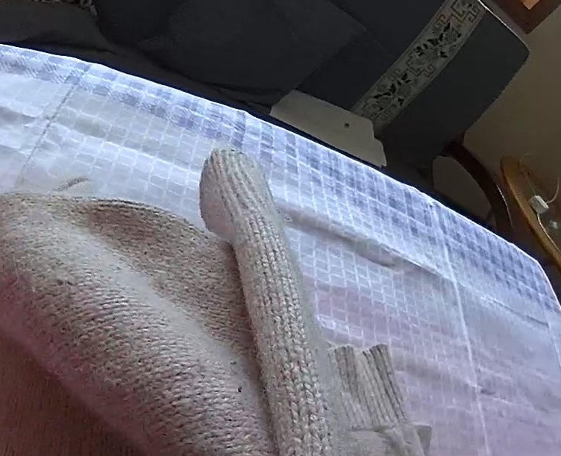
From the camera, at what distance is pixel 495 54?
110.3cm

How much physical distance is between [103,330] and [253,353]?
1.32 inches

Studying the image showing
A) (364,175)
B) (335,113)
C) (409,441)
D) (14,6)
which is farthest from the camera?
(335,113)

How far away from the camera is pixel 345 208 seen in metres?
0.412

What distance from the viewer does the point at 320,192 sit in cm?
40.6

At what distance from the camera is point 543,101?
1.338 metres

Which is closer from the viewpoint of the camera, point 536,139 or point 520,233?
point 520,233

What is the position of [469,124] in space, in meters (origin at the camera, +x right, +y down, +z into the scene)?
(0.532, -0.320, 1.223)

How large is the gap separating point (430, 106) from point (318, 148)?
0.862m

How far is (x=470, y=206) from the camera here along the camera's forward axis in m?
1.265

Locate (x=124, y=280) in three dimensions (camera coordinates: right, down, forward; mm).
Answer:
(-35, 11, 100)

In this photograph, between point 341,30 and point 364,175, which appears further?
point 341,30

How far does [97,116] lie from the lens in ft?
1.048

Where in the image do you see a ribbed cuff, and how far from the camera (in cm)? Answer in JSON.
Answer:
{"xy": [224, 191], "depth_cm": 12.9}

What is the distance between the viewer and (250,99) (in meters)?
1.041

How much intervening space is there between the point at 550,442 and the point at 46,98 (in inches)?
22.21

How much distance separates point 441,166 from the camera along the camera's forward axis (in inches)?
53.06

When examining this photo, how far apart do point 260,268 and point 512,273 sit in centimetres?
53.6
